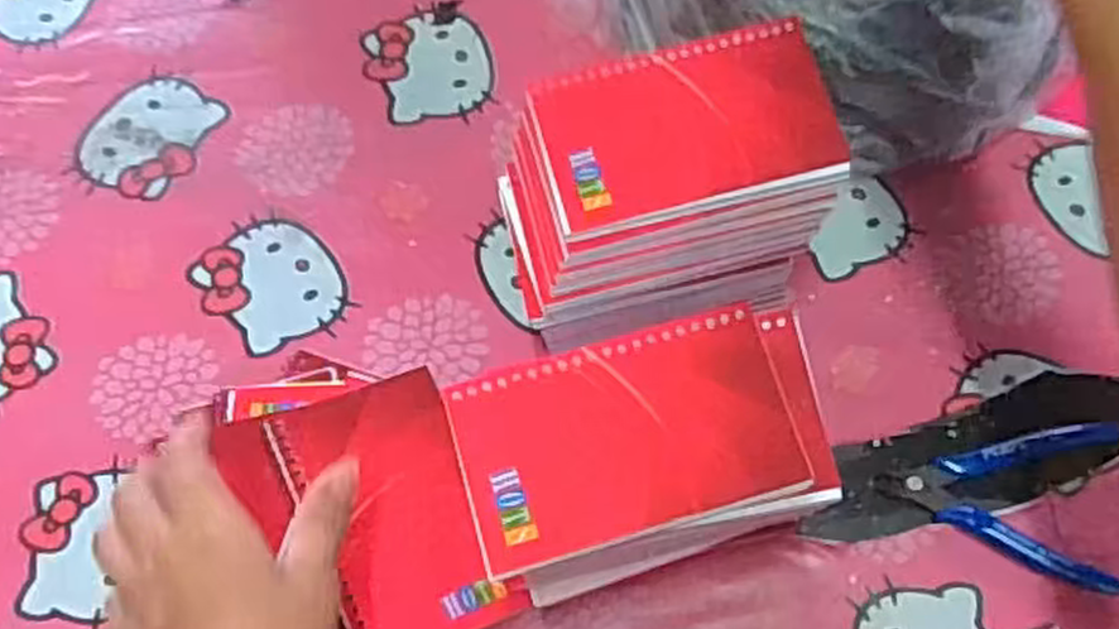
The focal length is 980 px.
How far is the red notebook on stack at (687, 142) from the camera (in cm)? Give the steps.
Endpoints: (548, 167), (830, 97)
Physical size ≈ 13.2 cm
Size in pixels = sqrt((830 - 548)^2 + (167 - 97)^2) = 291 px
Distance = focal length * physical size / size in pixels = 980 * 13.2 / 291 = 44.5 cm
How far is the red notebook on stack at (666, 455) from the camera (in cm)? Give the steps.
Endpoints: (469, 507), (820, 411)
Physical size ≈ 14.6 cm
Size in pixels = sqrt((820 - 469)^2 + (507 - 411)^2) = 364 px
Distance = focal length * physical size / size in pixels = 980 * 14.6 / 364 = 39.3 cm
